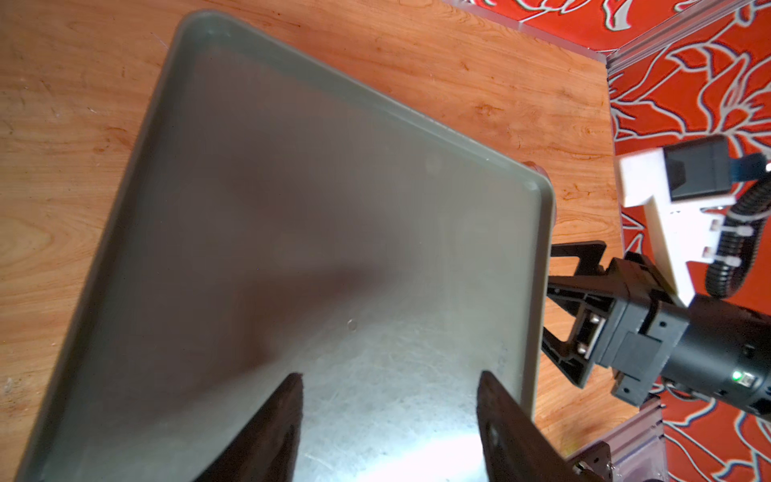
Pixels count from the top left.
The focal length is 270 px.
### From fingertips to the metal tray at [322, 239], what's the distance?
About 63 millimetres.

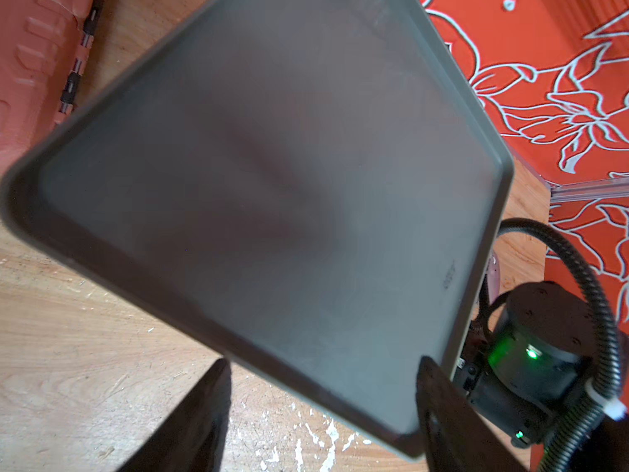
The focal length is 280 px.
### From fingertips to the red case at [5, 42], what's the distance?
About 277 millimetres.

